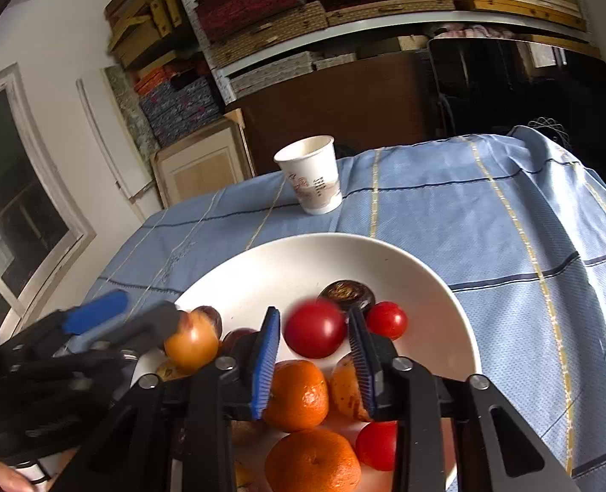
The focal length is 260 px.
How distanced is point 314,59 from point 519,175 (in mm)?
1058

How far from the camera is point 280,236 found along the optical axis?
12.86 inches

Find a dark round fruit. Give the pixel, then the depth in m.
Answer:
(346, 292), 0.184 m

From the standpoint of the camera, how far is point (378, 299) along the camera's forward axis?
0.191m

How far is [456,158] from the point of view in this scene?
31.8 centimetres

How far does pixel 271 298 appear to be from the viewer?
0.234 metres

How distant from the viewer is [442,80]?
0.726 m

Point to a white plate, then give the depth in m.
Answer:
(314, 240), 0.235 m

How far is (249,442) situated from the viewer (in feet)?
0.415

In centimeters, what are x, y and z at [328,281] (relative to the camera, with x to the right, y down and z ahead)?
(2.2, 3.1, 22.5)

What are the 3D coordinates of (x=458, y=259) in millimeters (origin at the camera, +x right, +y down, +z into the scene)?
(136, 12, 201)

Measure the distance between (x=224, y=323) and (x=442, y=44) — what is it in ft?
3.493

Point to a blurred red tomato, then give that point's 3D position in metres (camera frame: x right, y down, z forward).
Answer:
[316,328], at (0.005, 0.035, 0.108)

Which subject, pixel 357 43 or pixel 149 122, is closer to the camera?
pixel 357 43

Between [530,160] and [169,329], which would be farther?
[530,160]

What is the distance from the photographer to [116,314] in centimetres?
15.7

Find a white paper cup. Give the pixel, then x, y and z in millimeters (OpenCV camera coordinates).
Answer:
(314, 175), at (13, -81, 294)

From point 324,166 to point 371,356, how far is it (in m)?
0.246

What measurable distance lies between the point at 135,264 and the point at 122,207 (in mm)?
1081

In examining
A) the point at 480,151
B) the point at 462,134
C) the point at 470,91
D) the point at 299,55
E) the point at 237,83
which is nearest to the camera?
the point at 480,151

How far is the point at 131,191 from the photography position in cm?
125.4
